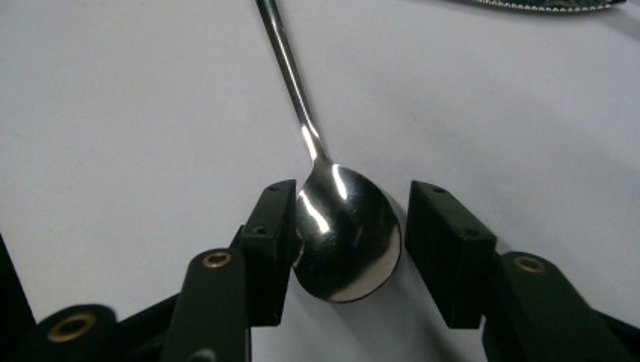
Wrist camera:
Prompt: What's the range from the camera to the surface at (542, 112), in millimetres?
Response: 116 mm

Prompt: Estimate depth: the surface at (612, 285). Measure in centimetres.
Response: 9.3 cm

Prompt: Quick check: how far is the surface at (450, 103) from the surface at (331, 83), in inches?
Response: 1.9 in

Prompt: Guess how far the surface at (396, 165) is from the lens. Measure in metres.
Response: 0.119 m

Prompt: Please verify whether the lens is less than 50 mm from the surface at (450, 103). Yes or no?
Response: no

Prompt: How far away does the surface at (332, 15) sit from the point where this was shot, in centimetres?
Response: 15.1 cm

